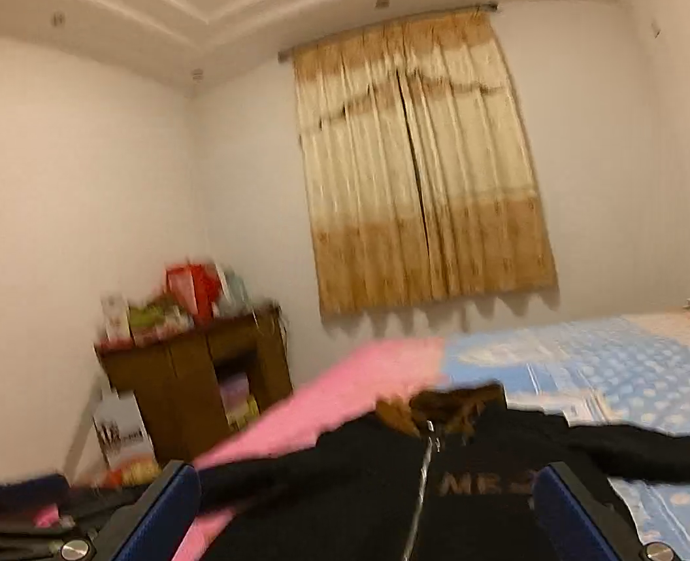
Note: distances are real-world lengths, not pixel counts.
The spot at pixel [185, 422] and the spot at pixel [668, 317] sit about 2.01m from each other.
Depth-wise, of the spot at pixel [185, 422] and the spot at pixel [344, 144], the nearer is the spot at pixel [185, 422].
Of the spot at pixel [668, 317] and the spot at pixel [400, 130], the one with the larger depth is the spot at pixel [400, 130].
Measured in 3D, the distance from the spot at pixel [344, 144] to the spot at pixel [142, 84] is 1.45m.
Relative to the camera, the spot at pixel [142, 84] sits at a depth of 2.26m.
Looking through the camera, the spot at pixel [574, 58] is about 1.85m away.
